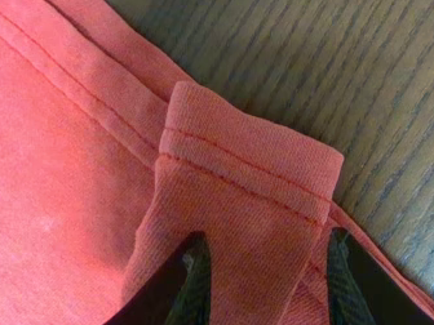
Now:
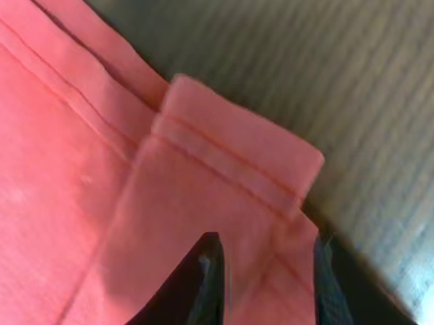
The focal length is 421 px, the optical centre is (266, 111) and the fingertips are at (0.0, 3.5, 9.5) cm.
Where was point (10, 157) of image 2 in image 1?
[39, 182]
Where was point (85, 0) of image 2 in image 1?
[115, 9]
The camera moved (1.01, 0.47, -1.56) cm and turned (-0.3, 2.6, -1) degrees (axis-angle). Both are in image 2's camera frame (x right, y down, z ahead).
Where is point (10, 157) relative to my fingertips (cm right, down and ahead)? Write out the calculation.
In image 1: (39, 182)
Lens distortion: small
Corrected for the turn = (39, 182) rotated by (0.3, -2.6, 1) degrees = (13, 177)
Parallax in y = 177 - 157 = 20 px
Pixels from centre = 177 - 111 = 66 px
Depth = (focal length · move down - pixels from centre · move ahead) / parallax = (421 · 0.47 - 66 · (-1.56)) / 20 = (197.87 - (-102.96)) / 20 = 300.83 / 20 = 15.0 cm
Right of the camera = (x - centre x) · depth / focal length = (10 - 266) · 15.0 / 421 = -9.1 cm
Down from the camera = (y - centre y) · depth / focal length = (157 - 111) · 15.0 / 421 = 1.6 cm
Offset = (right, down, depth) - fingertips = (-9.1, 1.6, 15.0) - (0.0, 3.5, 9.5) = (-9.1, -1.9, 5.5) cm
Between the fingers? no
